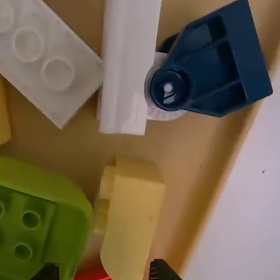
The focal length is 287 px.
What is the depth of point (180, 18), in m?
0.118
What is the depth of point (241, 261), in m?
0.150
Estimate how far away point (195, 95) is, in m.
0.096
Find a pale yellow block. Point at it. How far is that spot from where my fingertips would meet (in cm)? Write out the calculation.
Where the fingertips would meet: pixel (105, 277), depth ≈ 9.5 cm
Pale yellow block: pixel (133, 214), depth ≈ 10.9 cm
Ahead = object depth - fingertip depth = 10.9 - 9.5 = 1.4 cm
Right of the fingertips ≈ 1.1 cm
Down from the fingertips ≈ -1.9 cm
Straight-line distance = sqrt(ahead^2 + right^2 + down^2) = sqrt(1.4^2 + 1.1^2 + (-1.9)^2) = 2.6 cm
